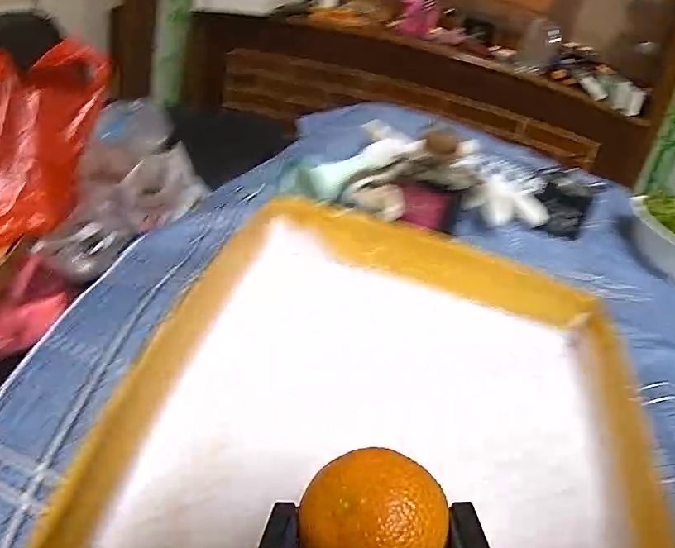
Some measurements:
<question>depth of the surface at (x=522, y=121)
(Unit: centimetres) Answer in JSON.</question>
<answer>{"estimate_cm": 116.2}</answer>
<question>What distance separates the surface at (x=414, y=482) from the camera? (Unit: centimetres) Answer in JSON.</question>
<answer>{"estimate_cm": 10.1}</answer>
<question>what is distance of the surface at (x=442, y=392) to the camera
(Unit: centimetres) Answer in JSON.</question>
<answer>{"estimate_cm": 26.1}</answer>
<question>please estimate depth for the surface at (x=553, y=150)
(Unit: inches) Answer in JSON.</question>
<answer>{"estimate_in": 46.4}</answer>
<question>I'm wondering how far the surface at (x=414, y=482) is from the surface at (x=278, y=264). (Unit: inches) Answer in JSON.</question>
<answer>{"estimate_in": 9.3}</answer>
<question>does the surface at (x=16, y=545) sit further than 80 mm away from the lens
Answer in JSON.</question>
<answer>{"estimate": true}</answer>
